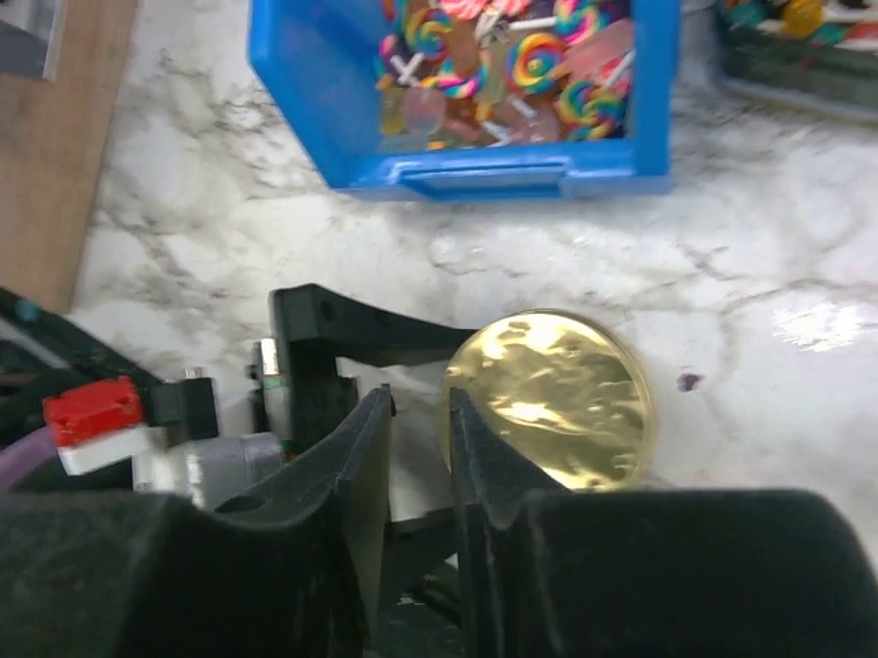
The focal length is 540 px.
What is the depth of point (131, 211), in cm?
39.5
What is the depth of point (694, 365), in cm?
24.1
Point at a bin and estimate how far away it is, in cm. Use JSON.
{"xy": [312, 47], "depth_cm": 22.0}
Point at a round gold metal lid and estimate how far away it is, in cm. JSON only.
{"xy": [559, 390], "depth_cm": 19.9}
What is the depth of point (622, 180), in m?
0.206
